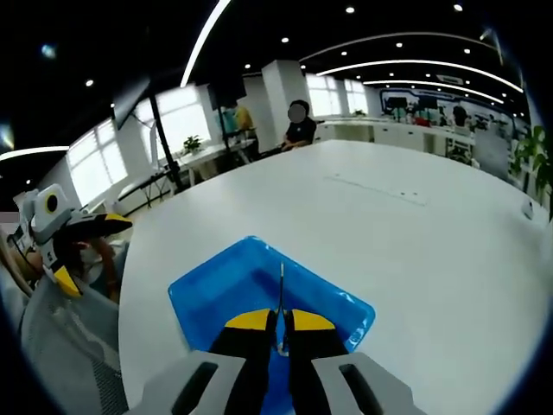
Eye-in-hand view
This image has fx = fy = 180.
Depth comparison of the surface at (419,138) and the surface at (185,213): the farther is the surface at (419,138).
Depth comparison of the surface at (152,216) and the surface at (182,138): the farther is the surface at (182,138).
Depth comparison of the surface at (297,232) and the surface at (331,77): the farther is the surface at (331,77).
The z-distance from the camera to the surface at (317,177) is 497 mm.
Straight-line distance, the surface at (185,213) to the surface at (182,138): 3775 mm.
